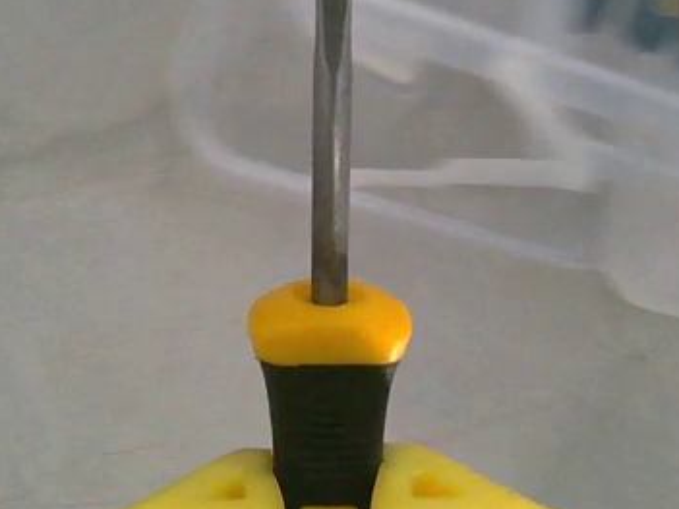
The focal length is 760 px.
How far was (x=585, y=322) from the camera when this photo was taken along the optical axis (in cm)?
30.0

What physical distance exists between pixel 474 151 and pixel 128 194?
13.3cm

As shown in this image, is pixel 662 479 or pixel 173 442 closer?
pixel 173 442

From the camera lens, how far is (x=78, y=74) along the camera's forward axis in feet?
0.865

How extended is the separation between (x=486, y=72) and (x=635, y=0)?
8.9 centimetres

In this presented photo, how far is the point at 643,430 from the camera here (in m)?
0.299

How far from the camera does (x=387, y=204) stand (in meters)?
0.286

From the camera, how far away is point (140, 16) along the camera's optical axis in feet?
0.897

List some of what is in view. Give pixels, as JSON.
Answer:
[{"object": "clear box", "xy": [490, 101]}]

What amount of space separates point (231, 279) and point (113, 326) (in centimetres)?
4.3

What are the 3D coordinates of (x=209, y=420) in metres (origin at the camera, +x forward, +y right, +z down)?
(0.257, -0.043, 0.055)

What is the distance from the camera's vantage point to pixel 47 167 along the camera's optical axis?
0.840 feet

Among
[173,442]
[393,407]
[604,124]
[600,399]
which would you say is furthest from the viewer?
[600,399]

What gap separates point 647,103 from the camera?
0.171 metres

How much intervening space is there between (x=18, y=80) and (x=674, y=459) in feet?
0.925

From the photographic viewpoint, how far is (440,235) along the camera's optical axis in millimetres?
290

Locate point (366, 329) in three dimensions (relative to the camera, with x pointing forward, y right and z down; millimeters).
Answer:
(77, 3, 8)

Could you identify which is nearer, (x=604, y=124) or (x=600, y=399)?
(x=604, y=124)
